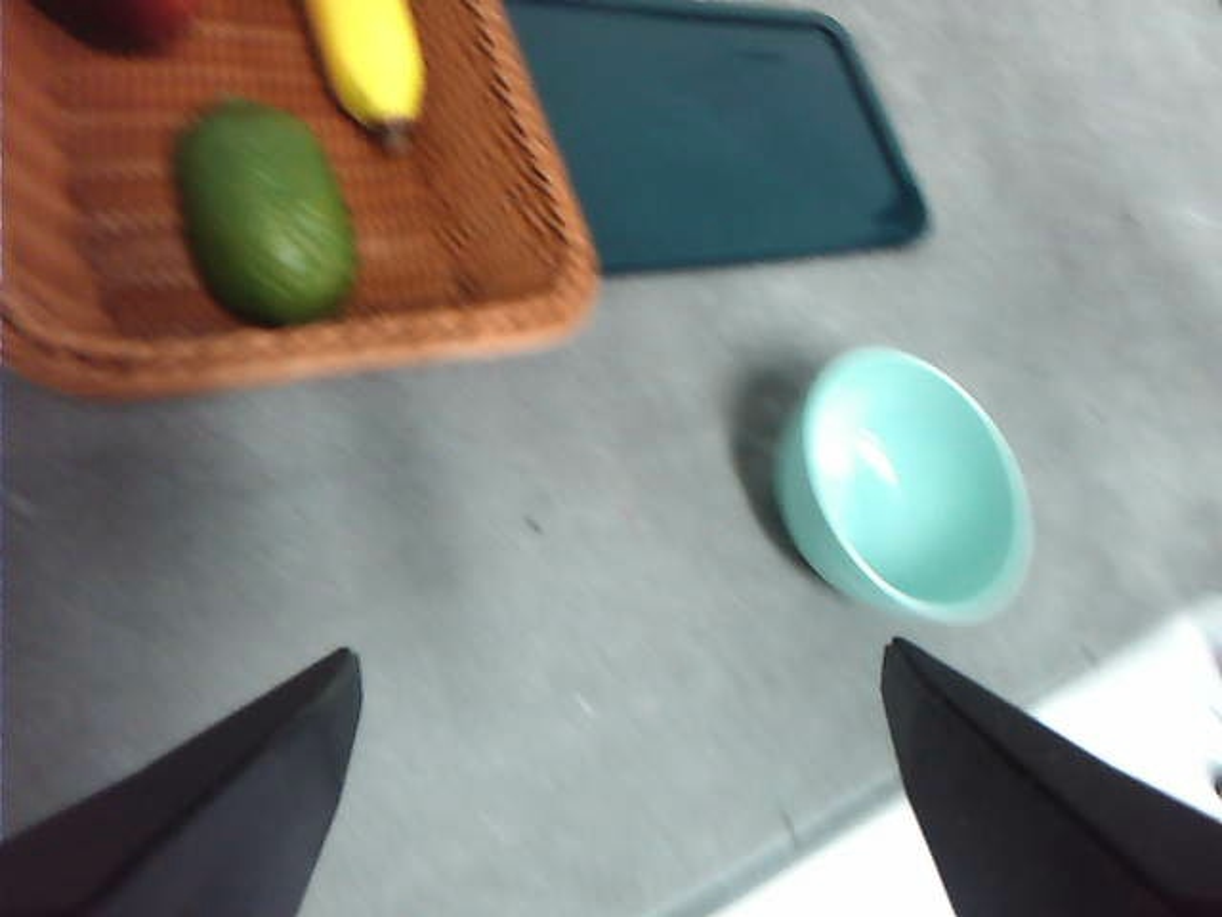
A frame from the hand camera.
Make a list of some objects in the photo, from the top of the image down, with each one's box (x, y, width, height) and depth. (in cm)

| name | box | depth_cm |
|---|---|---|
| brown wicker basket | [0, 0, 596, 397] | 35.6 |
| yellow banana | [304, 0, 122, 149] | 33.5 |
| dark green tray | [508, 0, 418, 273] | 46.8 |
| green avocado | [176, 99, 181, 226] | 27.9 |
| mint green cup | [775, 348, 258, 277] | 44.1 |

